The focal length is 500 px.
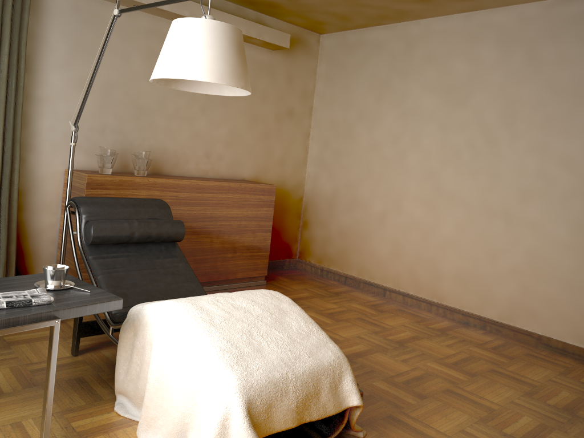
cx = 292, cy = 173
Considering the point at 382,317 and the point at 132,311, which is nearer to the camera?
the point at 132,311

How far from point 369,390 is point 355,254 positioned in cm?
224

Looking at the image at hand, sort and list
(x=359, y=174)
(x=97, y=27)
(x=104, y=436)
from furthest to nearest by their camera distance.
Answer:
(x=359, y=174)
(x=97, y=27)
(x=104, y=436)

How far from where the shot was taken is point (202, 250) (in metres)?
4.00

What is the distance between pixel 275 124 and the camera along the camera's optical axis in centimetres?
498

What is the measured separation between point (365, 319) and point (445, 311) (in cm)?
74

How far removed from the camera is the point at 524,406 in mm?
2580

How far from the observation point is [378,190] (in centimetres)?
463

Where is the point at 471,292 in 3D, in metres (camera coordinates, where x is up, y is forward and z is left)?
(-0.93, 3.92, -1.40)

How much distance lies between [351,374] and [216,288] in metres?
2.30

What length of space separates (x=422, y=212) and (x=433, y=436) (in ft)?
7.54

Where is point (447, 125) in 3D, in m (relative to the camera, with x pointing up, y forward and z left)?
(0.40, 4.16, -1.28)

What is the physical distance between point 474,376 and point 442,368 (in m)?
0.18

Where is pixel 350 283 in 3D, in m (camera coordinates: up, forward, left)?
(-1.04, 4.80, -0.56)

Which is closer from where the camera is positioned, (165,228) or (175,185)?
(165,228)

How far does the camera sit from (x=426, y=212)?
14.0ft

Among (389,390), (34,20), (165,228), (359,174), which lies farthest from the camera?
(359,174)

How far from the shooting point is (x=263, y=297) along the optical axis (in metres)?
2.24

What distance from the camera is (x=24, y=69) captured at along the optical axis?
3225 millimetres

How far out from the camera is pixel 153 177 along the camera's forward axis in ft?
12.1

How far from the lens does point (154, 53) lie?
405 centimetres

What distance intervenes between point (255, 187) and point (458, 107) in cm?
181

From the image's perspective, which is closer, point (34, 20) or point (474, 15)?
point (34, 20)
